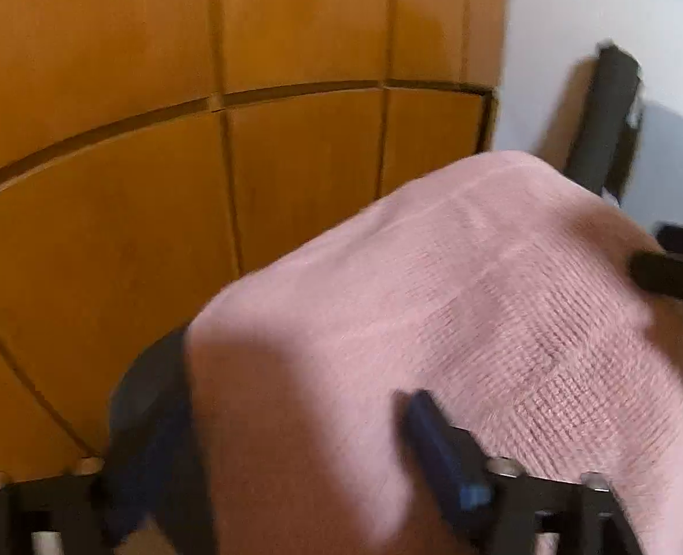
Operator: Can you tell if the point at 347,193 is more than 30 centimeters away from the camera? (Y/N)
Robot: Y
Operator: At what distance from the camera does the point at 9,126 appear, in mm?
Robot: Somewhere near 211 millimeters.
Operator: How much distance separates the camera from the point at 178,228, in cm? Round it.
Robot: Close to 43 centimeters.
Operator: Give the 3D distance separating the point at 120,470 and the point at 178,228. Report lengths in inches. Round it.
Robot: My estimate is 17 inches.
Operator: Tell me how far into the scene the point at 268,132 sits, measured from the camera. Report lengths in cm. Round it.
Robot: Around 46 centimeters.
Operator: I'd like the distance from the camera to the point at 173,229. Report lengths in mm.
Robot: Approximately 426 millimeters.
